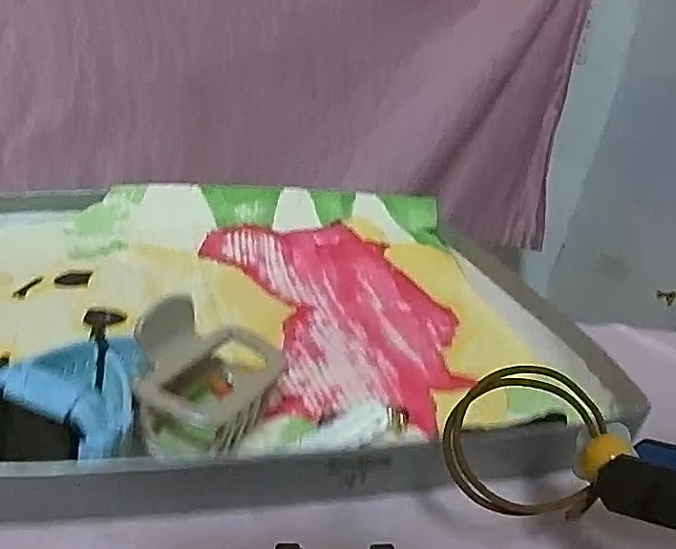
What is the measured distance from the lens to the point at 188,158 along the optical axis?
0.97 meters

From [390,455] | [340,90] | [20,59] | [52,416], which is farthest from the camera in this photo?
[340,90]

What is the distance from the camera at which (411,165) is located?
1104mm

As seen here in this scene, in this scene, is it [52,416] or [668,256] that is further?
[668,256]

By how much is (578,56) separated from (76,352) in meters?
1.35

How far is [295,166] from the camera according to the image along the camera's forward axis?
1.05m

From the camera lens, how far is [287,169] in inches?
41.16

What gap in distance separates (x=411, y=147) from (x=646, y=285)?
0.64 metres

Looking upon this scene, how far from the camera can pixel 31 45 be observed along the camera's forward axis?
0.79 meters

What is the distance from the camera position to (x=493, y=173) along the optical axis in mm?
1204

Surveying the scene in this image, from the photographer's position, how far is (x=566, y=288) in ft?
4.82

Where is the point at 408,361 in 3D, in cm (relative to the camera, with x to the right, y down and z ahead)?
(3.7, 4.5, 30.5)

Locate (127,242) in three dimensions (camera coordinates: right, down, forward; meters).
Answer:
(-0.132, -0.025, 0.357)

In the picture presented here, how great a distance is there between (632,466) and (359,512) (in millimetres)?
100

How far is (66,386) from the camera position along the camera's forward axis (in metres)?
0.17

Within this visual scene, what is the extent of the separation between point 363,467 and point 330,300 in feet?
0.56

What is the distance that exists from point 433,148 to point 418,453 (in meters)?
0.97

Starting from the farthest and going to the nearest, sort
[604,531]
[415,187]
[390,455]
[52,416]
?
[415,187] → [604,531] → [390,455] → [52,416]

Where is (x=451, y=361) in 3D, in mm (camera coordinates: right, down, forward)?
(62, 47, 317)

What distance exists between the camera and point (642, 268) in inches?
49.27

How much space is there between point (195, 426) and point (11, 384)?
0.06 metres

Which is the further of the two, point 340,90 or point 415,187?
point 415,187

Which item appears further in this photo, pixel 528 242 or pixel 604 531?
pixel 528 242
